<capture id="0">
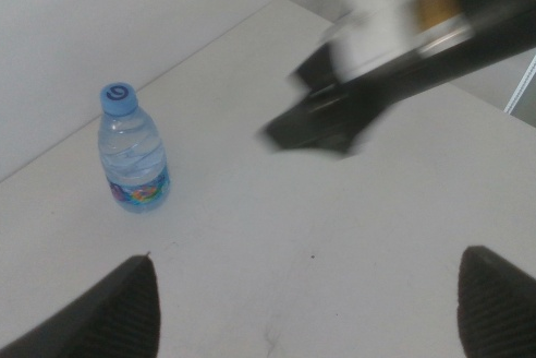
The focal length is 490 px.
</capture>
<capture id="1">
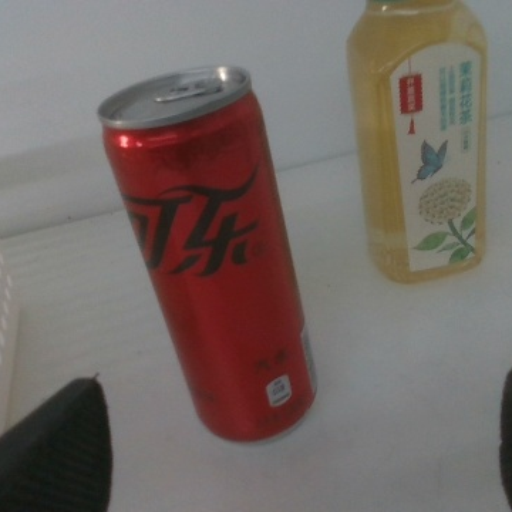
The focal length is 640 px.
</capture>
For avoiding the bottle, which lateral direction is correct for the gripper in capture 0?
right
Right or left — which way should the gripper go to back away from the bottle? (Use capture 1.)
left
